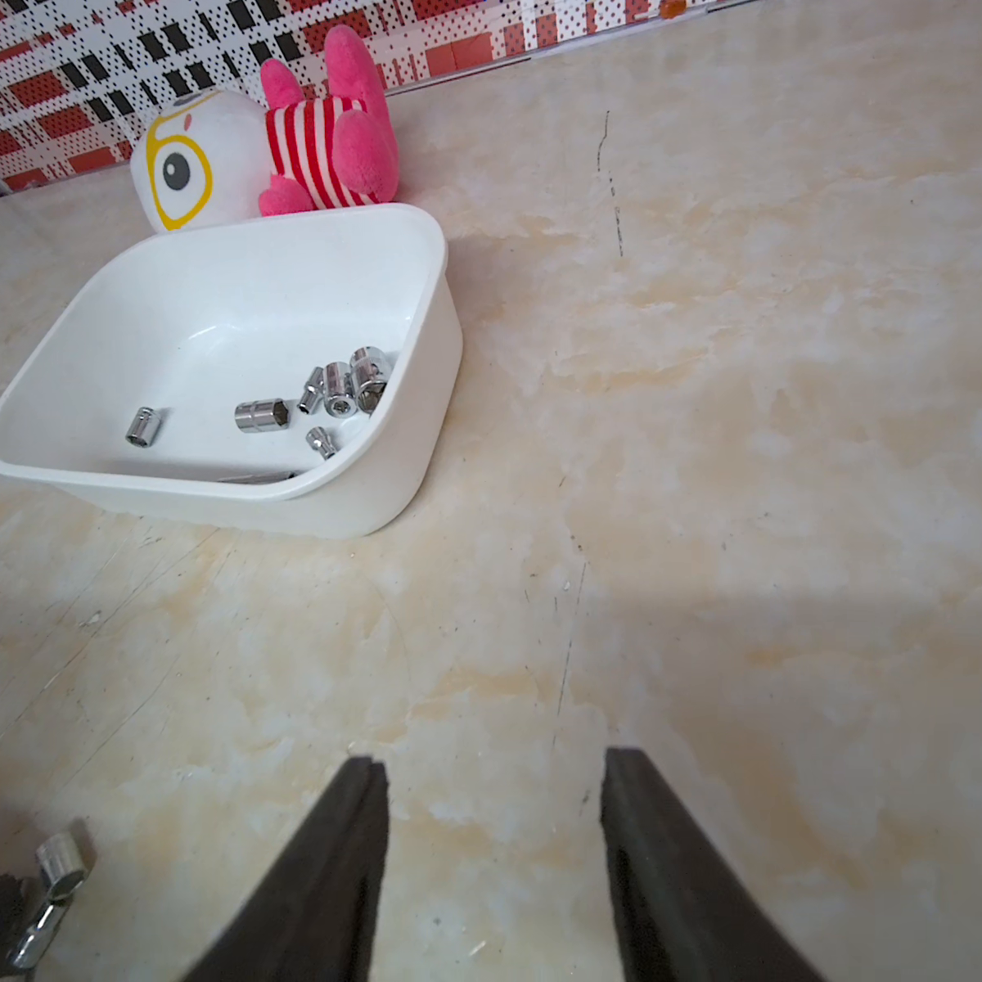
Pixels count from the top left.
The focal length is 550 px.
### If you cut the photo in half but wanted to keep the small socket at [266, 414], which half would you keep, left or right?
Left.

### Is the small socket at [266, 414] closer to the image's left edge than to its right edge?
Yes.

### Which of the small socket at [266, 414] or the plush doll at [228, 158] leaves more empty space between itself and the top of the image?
The small socket.

